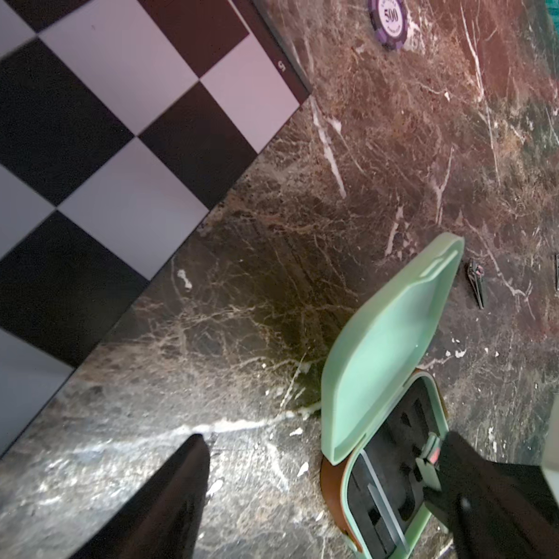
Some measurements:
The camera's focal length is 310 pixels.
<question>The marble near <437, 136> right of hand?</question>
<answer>yes</answer>
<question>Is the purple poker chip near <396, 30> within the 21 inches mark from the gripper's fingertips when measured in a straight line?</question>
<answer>yes</answer>
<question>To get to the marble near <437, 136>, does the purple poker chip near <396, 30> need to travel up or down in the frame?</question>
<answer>down</answer>
